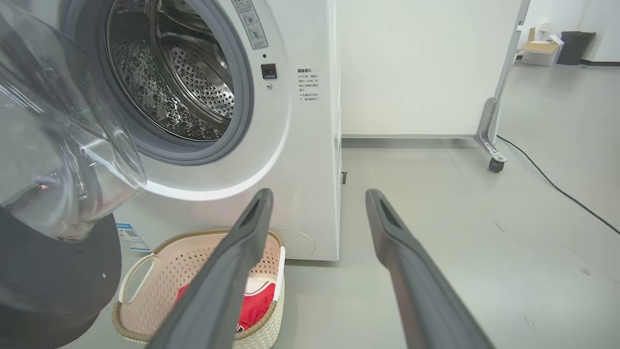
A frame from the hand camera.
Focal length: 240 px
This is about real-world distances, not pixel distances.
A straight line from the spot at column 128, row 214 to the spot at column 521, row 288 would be 862 mm long.
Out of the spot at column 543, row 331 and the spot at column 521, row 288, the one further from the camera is the spot at column 521, row 288.
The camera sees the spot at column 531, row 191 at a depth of 717 mm.
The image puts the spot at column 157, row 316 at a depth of 430 mm.
